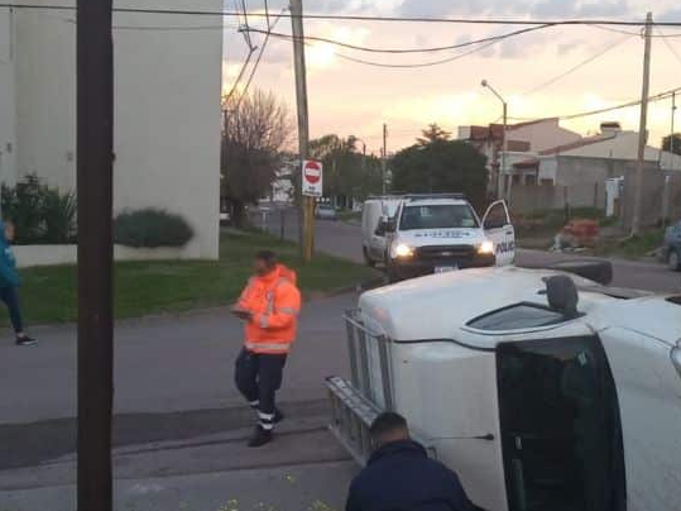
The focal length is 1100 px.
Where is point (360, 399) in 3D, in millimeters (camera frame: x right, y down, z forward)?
(155, 1104, 8427)

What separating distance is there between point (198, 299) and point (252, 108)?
1462 inches

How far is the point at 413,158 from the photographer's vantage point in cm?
6249

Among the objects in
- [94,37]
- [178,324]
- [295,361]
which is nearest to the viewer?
[94,37]

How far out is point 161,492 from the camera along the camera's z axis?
845 cm

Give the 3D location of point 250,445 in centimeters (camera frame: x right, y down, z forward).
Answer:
(-81, 172, 995)

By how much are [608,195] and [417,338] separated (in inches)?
1785

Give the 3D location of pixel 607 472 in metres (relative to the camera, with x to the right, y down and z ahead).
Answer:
(1.46, 1.18, 5.84)

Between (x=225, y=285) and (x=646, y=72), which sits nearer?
(x=225, y=285)

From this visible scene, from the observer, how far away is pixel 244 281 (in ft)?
73.0

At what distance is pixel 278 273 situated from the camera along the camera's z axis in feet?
32.7

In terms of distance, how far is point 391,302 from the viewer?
7788mm

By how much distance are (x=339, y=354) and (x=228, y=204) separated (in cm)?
4338

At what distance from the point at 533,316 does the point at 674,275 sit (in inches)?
846

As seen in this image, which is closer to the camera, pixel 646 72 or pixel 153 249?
pixel 153 249

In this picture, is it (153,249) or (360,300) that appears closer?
(360,300)

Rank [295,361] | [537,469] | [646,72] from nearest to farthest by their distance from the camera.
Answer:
[537,469], [295,361], [646,72]

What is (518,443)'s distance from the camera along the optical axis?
642 centimetres

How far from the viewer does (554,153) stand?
73.0 meters

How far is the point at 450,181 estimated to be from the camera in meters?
60.8

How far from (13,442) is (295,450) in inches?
103

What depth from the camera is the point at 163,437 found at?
34.1 ft

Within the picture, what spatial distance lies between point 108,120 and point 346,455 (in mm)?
6071
